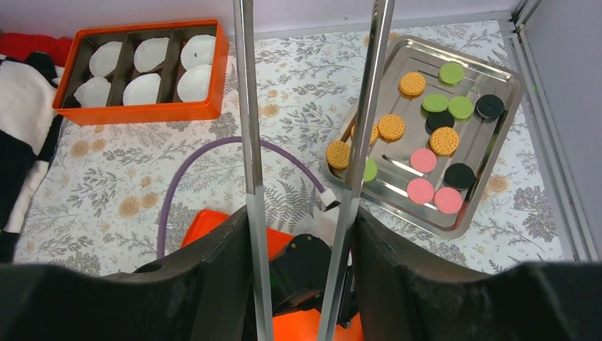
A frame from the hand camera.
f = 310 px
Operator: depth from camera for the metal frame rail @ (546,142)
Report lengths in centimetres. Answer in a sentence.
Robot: The distance from the camera to the metal frame rail @ (546,142) is 52.6 centimetres.
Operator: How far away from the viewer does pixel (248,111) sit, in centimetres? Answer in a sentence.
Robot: Pixel (248,111) lies at roughly 12.3 centimetres from the camera.
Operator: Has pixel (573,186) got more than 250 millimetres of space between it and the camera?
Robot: Yes.
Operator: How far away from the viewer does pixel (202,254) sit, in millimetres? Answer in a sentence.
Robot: The distance between the lens and pixel (202,254) is 87 millimetres.
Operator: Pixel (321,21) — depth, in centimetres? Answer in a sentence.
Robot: From where the picture was taken, pixel (321,21) is about 65.9 centimetres away.
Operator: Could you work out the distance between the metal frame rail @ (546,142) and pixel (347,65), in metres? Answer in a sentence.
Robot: A straight line from the metal frame rail @ (546,142) to pixel (347,65) would be 0.383 metres long.
